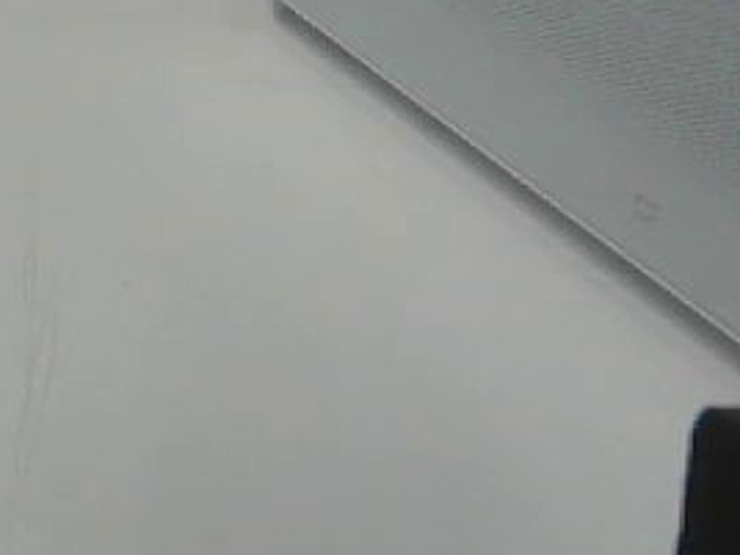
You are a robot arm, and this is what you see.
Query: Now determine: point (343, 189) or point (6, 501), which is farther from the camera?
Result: point (343, 189)
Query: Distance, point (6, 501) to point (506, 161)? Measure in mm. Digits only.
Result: 217
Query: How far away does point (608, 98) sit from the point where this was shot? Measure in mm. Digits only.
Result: 447
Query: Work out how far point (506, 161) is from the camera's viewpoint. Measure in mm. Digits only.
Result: 505
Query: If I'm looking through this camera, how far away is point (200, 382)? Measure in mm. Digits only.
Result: 442
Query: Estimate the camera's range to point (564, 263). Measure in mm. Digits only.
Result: 490
